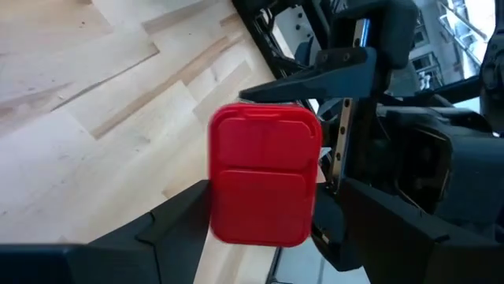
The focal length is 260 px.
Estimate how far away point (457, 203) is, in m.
0.132
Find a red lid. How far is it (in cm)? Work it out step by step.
Position in the image: (264, 170)
Edge pixels: (261, 245), (266, 104)
Size in the image = √((266 - 261)² + (245 - 104)²) = 141 px
Actual size ≈ 6.2 cm
Distance = focal length × actual size / size in the image = 260 × 6.2 / 141 = 11.4 cm
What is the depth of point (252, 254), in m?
0.398
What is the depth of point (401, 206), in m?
0.078
